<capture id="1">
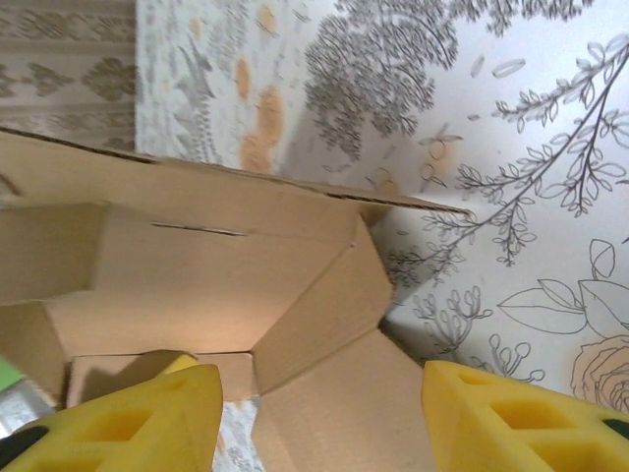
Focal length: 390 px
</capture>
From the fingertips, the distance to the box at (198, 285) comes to 0.125 m.
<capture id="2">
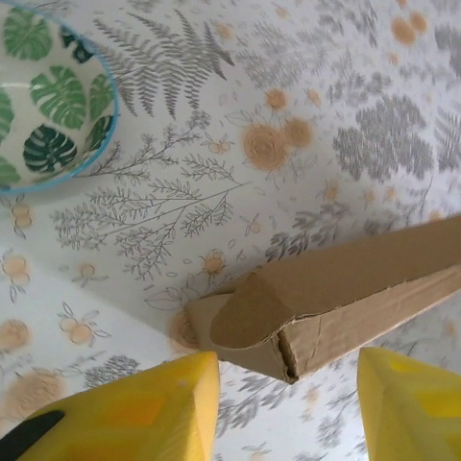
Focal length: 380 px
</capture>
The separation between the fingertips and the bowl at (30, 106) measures 0.271 m.
